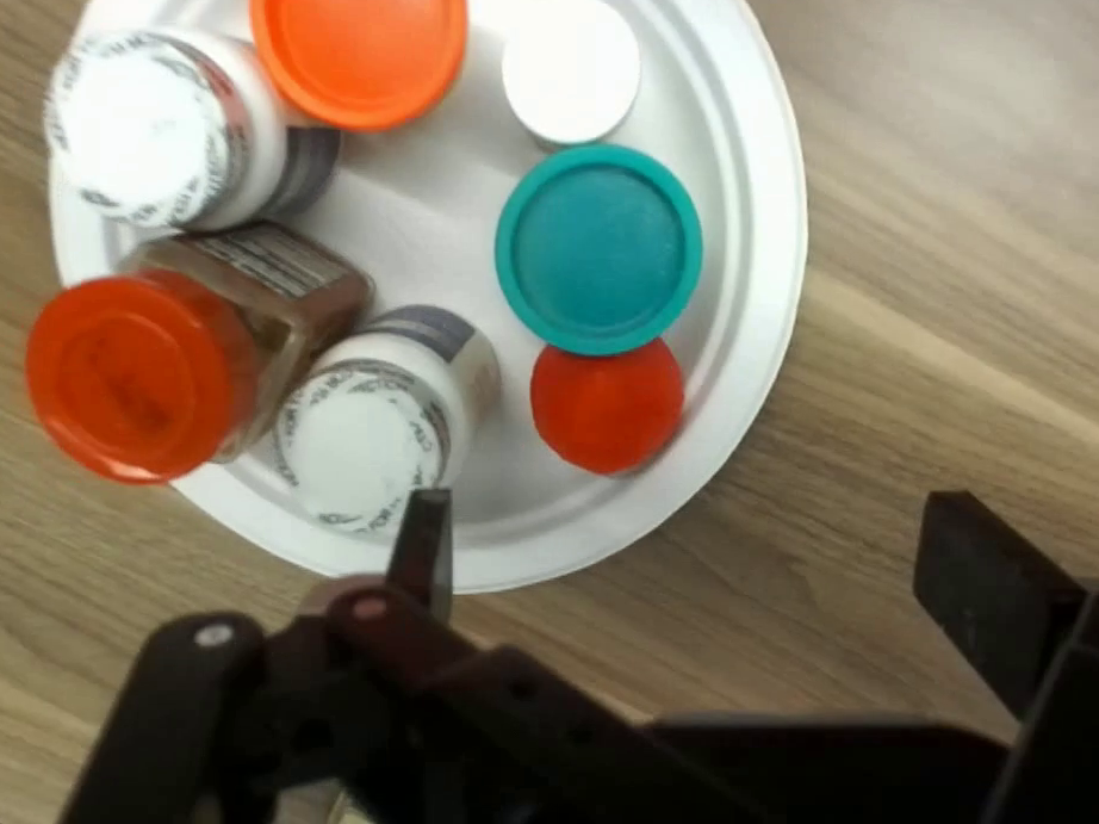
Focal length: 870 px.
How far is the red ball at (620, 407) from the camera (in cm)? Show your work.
Real size ≈ 4.2 cm
Edges: (533, 415), (683, 402)
Size in pixels = √((683 - 533)² + (415 - 402)²) = 151 px
Distance from the camera = focal length × real size / size in pixels = 870 × 4.2 / 151 = 24.2 cm
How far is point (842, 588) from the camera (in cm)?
29.4
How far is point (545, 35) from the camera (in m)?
0.203
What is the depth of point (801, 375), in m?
0.274
